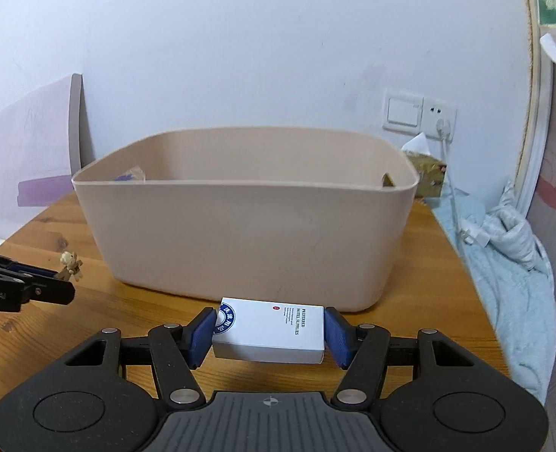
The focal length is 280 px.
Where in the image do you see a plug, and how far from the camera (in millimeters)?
(439, 124), 527 millimeters

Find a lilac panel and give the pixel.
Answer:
(26, 153)

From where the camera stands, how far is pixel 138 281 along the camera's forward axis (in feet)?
0.79

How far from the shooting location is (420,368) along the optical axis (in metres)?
0.07

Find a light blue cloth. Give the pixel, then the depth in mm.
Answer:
(508, 270), 376 mm

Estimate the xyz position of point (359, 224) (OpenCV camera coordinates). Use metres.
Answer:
(0.051, -0.002, 0.173)

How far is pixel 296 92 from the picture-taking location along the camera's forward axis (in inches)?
22.28

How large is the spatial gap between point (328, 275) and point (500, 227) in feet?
1.53

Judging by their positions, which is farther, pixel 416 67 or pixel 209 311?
pixel 416 67

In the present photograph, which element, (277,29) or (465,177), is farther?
(465,177)

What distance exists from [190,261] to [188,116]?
0.53 m

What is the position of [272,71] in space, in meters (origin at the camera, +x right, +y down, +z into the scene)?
(-0.010, -0.337, 0.549)

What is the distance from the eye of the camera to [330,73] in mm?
534

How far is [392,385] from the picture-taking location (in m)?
0.16

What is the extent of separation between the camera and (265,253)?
0.19 m

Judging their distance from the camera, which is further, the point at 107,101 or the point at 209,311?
the point at 107,101

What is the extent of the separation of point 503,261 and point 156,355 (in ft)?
1.83

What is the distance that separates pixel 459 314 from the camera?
220 millimetres

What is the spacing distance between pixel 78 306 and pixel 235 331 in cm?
21.3

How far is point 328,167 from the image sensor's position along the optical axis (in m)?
0.35
